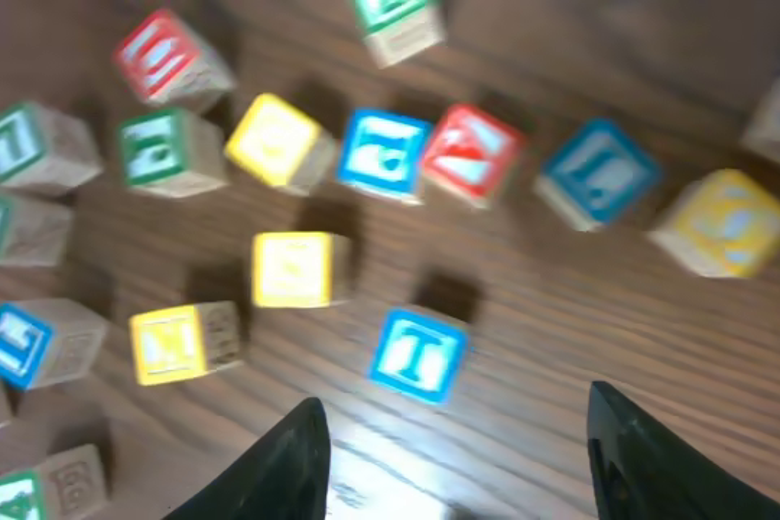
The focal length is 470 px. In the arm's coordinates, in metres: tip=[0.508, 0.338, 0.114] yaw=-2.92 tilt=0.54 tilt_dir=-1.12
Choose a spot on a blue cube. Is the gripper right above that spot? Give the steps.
Blue cube: at (423, 338)
Spot straight below the gripper: (478, 361)
Gap right in the image ≈ -0.020 m
Gap up in the image ≈ 0.012 m
Image right, in the arm's axes = (cos(yaw), sin(yaw)) = (cos(-2.92), sin(-2.92)) = (-0.976, -0.220)
Image up, in the arm's axes = (-sin(yaw), cos(yaw)) = (0.220, -0.976)
Move = gap right * image right + gap up * image up = -0.020 * (-0.976, -0.220) + 0.012 * (0.220, -0.976) = (0.022, -0.007) m
Goal = tip + move = (0.508, 0.338) + (0.022, -0.007) = (0.530, 0.331) m
Distance to move = sqrt(0.022^2 + (-0.007)^2) = 0.023 m
Lined up (within 0.02 m)? 0.023 >= 0.02, so no
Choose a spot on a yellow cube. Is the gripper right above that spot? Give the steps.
Yellow cube: at (298, 259)
Spot straight below the gripper: (478, 361)
Gap right in the image ≈ -0.071 m
Gap up in the image ≈ 0.043 m
Image right, in the arm's axes = (cos(yaw), sin(yaw)) = (cos(-2.92), sin(-2.92)) = (-0.976, -0.220)
Image up, in the arm's axes = (-sin(yaw), cos(yaw)) = (0.220, -0.976)
Move = gap right * image right + gap up * image up = -0.071 * (-0.976, -0.220) + 0.043 * (0.220, -0.976) = (0.079, -0.026) m
Goal = tip + move = (0.508, 0.338) + (0.079, -0.026) = (0.587, 0.312) m
Distance to move = sqrt(0.079^2 + (-0.026)^2) = 0.083 m
Lined up (within 0.02 m)? 0.083 >= 0.02, so no
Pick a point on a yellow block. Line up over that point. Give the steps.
Yellow block: at (276, 135)
Spot straight below the gripper: (478, 361)
Gap right in the image ≈ -0.082 m
Gap up in the image ≈ 0.093 m
Image right, in the arm's axes = (cos(yaw), sin(yaw)) = (cos(-2.92), sin(-2.92)) = (-0.976, -0.220)
Image up, in the arm's axes = (-sin(yaw), cos(yaw)) = (0.220, -0.976)
Move = gap right * image right + gap up * image up = -0.082 * (-0.976, -0.220) + 0.093 * (0.220, -0.976) = (0.100, -0.073) m
Goal = tip + move = (0.508, 0.338) + (0.100, -0.073) = (0.608, 0.265) m
Distance to move = sqrt(0.100^2 + (-0.073)^2) = 0.124 m
Lined up to begin with (within 0.02 m)? 0.124 >= 0.02, so no
